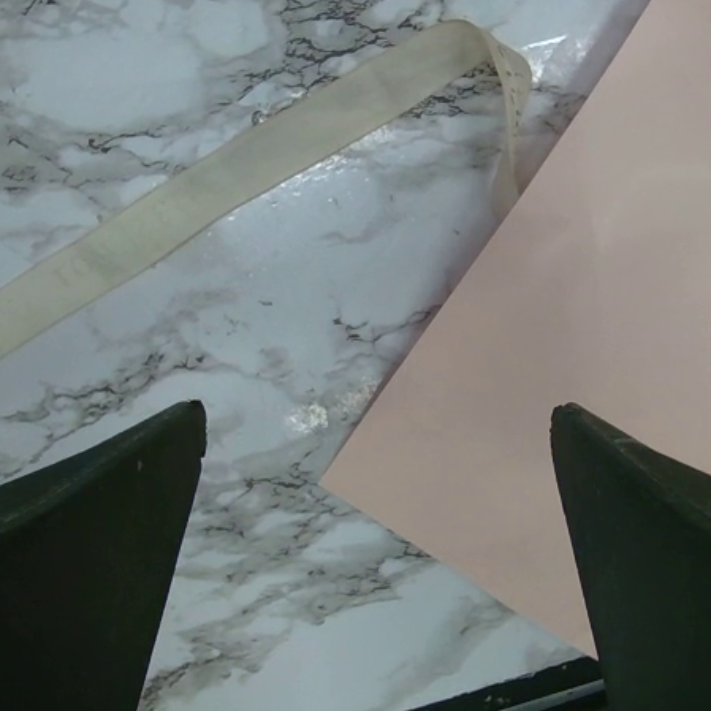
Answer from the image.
What side-to-side motion aligns the claw with the pale pink paper at (691, 276)?
A. left: 13.9 cm B. right: 13.9 cm
B
Would you need to slide right to line up with the marble at (60, 78)?
A. Yes B. No
B
How much more forward travel do the fingers need to be level with the marble at (60, 78)?
A. 7.7 cm B. 16.4 cm C. 1.7 cm D. 3.6 cm
B
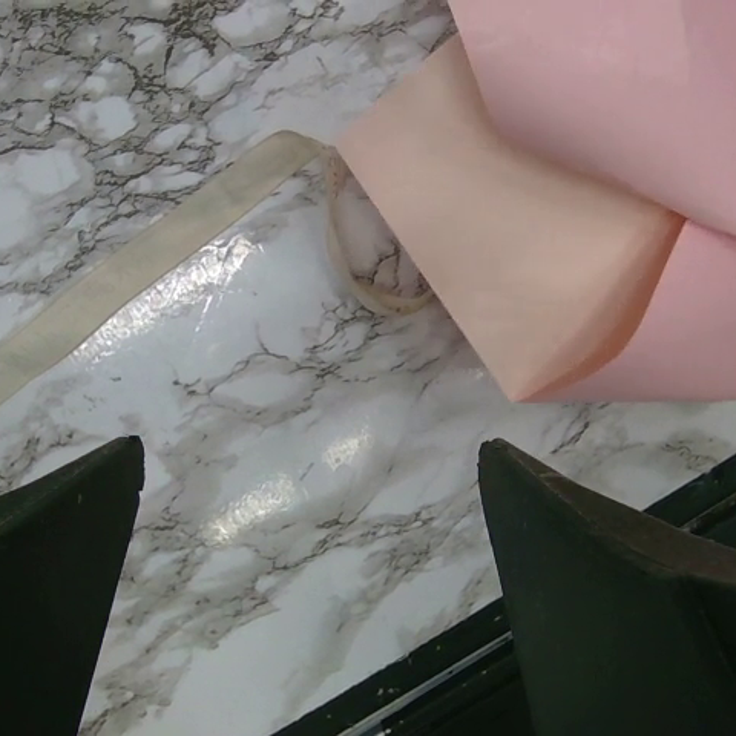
What side-to-side motion aligns the claw with the marble at (17, 134)?
A. right: 15.9 cm B. left: 15.9 cm
B
Would you need to slide right to line up with the cream ribbon at (232, 192)?
A. Yes B. No
B
How much more forward travel do the fingers need to be level with the cream ribbon at (232, 192)?
A. 20.5 cm B. 43.5 cm C. 9.7 cm
A
